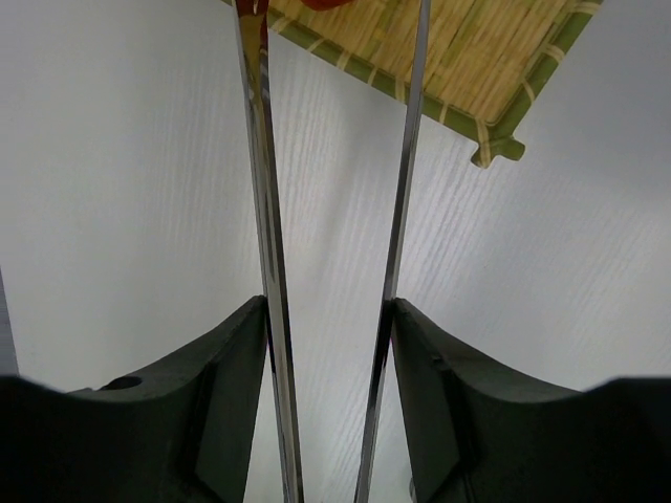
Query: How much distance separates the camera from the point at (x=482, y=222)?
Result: The scene depth at the point at (x=482, y=222) is 23.2 cm.
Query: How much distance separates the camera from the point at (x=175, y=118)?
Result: From the viewpoint of this photo, the point at (x=175, y=118) is 22.5 cm away.
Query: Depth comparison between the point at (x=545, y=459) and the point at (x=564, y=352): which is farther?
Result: As for the point at (x=545, y=459) and the point at (x=564, y=352), the farther away is the point at (x=564, y=352).
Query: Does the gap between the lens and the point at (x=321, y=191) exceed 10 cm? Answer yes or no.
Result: yes
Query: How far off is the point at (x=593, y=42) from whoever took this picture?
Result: From where the picture was taken, the point at (x=593, y=42) is about 18.6 cm away.
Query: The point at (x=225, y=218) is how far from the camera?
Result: Along the camera's viewing axis, the point at (x=225, y=218) is 25.0 cm out.
